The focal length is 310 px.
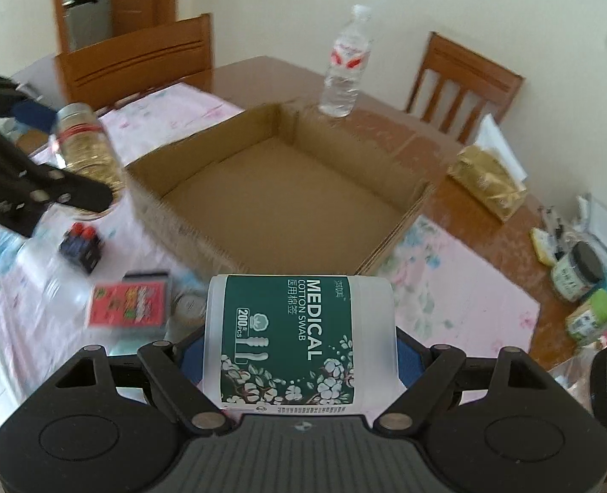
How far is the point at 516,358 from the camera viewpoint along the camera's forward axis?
0.074 m

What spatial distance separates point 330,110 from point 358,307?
1.703ft

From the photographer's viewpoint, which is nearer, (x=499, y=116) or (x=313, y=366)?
(x=313, y=366)

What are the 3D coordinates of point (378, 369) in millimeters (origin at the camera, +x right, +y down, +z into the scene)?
(29, 47, 113)

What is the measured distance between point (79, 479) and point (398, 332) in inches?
4.65

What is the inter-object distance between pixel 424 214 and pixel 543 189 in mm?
1029

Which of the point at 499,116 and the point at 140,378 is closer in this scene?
the point at 140,378

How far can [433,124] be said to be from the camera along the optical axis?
1.137 m

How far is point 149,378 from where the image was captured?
0.237ft

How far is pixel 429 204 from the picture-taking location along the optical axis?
0.444 meters

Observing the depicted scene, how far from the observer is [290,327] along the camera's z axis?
118mm

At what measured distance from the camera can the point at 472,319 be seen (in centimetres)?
32.5

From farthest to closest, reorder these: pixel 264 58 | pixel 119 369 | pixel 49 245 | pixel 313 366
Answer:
1. pixel 264 58
2. pixel 49 245
3. pixel 313 366
4. pixel 119 369

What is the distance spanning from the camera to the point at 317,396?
4.20 inches

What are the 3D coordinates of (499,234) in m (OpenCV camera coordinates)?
(0.310, -0.020, 0.432)

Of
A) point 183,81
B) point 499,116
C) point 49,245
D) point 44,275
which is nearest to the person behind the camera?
point 44,275

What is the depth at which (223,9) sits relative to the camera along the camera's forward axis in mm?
1445

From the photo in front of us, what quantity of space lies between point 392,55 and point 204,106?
38.51 inches

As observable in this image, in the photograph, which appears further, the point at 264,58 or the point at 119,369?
the point at 264,58

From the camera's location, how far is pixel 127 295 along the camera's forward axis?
264 mm

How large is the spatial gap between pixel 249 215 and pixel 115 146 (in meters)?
0.278

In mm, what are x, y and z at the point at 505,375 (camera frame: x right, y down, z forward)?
(54, 34, 66)

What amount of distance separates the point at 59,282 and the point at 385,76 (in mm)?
1364
